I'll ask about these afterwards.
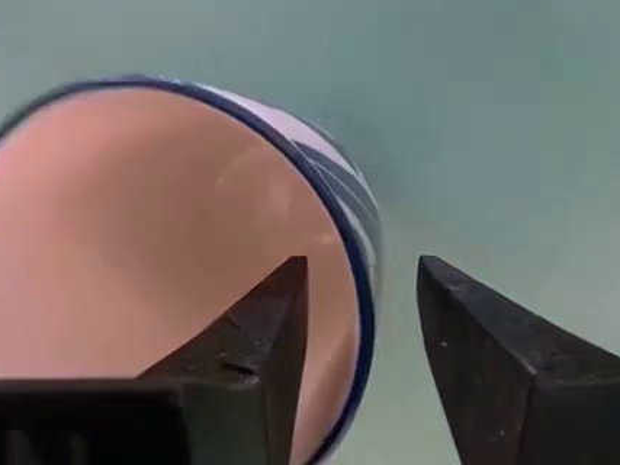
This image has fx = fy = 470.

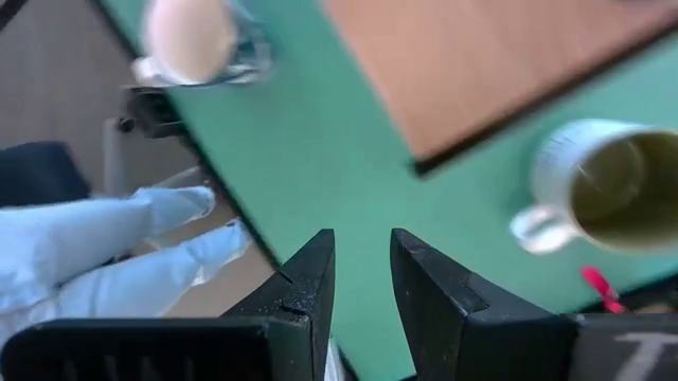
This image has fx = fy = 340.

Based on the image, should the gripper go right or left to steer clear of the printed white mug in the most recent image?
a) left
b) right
a
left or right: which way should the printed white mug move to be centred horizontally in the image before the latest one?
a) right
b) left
a
